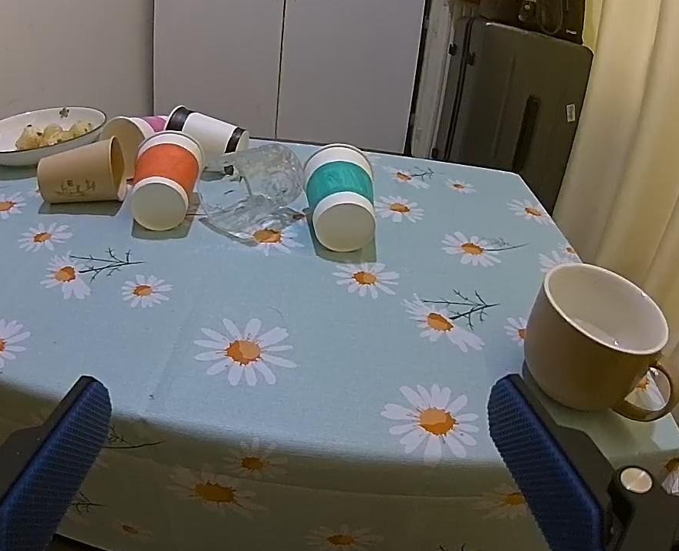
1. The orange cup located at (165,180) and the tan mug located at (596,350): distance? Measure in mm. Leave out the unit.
368
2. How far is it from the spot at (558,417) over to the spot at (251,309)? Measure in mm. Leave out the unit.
235
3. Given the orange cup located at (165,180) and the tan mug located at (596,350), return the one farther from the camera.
orange cup
